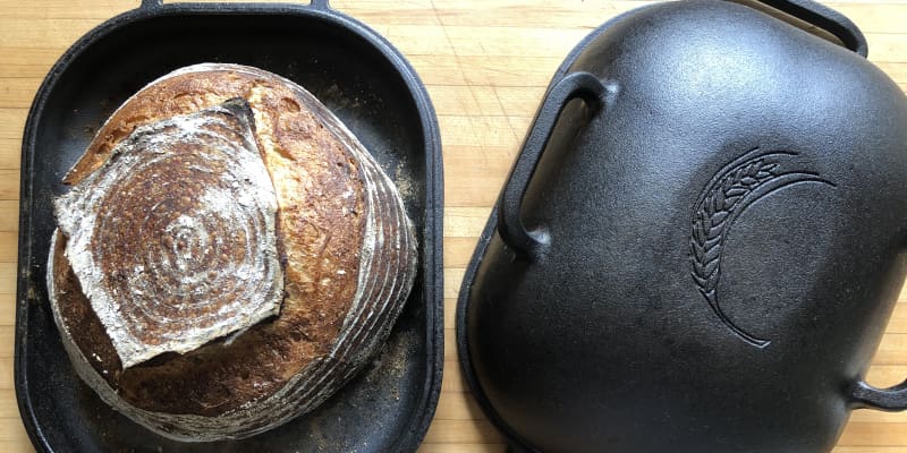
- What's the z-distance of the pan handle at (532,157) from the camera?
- 58.0cm
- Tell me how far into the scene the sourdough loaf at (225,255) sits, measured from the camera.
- 59.0cm
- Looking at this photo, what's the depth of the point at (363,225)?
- 62.8cm
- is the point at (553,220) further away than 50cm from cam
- yes
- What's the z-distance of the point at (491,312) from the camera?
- 65.6cm
